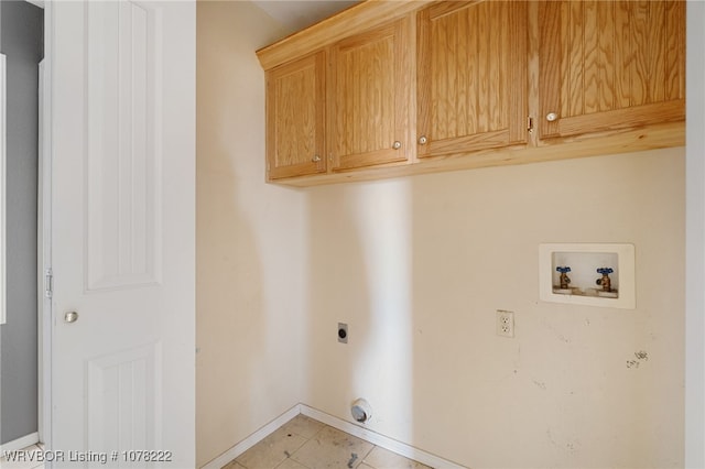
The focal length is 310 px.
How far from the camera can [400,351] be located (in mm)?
1713

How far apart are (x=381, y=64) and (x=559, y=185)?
94cm

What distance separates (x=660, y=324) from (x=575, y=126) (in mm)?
795

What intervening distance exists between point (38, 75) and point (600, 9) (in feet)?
8.18

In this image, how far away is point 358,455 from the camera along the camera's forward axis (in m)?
1.69

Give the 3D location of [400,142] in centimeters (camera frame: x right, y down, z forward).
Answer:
(21, -41, 138)

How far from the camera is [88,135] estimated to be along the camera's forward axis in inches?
34.6

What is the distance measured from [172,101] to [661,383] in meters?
2.02

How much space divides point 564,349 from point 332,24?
1812mm

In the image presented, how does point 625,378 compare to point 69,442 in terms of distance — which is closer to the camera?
point 69,442

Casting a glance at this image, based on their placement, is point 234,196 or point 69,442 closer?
point 69,442

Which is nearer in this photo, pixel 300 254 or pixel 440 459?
pixel 440 459

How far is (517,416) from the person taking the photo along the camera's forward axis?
4.59 ft

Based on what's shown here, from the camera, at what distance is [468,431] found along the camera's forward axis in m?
1.52

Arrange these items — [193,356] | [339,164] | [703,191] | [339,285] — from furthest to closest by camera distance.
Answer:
[339,285]
[339,164]
[193,356]
[703,191]

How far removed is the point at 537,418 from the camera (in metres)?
1.36

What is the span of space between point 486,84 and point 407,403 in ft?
5.25

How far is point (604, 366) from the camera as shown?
122cm

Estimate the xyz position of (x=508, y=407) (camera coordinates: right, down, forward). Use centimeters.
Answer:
(72, 80, 142)

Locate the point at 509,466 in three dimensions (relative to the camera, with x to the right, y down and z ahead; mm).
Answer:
(722, 1067, 1420)

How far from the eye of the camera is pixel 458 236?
1534 mm

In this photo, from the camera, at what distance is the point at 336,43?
1554mm

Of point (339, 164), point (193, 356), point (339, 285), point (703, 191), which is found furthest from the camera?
point (339, 285)
